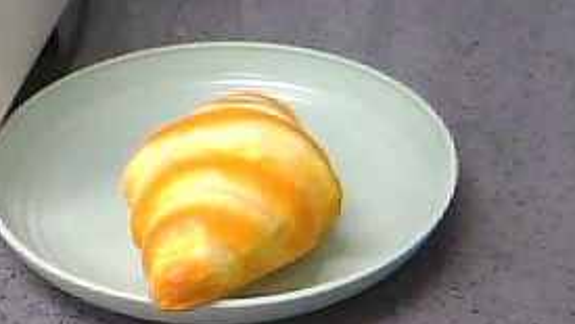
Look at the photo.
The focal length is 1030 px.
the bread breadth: 3.0 inches.
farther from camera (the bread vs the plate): The plate.
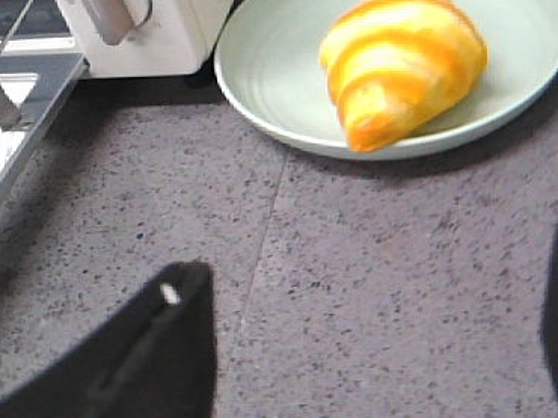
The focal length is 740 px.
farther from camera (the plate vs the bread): The plate.
